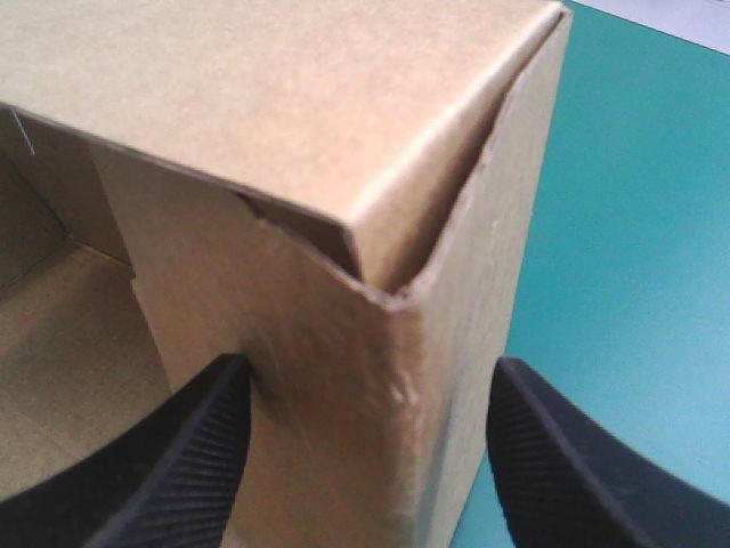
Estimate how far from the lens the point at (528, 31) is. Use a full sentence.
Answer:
The camera sees the point at (528, 31) at a depth of 11.0 cm.
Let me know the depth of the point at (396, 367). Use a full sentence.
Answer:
The camera is separated from the point at (396, 367) by 8.7 cm.
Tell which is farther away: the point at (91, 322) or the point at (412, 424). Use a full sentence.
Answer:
Of the two, the point at (91, 322) and the point at (412, 424), the farther is the point at (91, 322).
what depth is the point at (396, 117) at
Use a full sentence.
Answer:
The camera is separated from the point at (396, 117) by 9.1 cm.
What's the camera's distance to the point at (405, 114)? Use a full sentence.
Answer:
Relative to the camera, the point at (405, 114) sits at a depth of 9.1 cm.
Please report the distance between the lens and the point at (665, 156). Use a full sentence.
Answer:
The distance between the camera and the point at (665, 156) comes out to 33.2 cm.
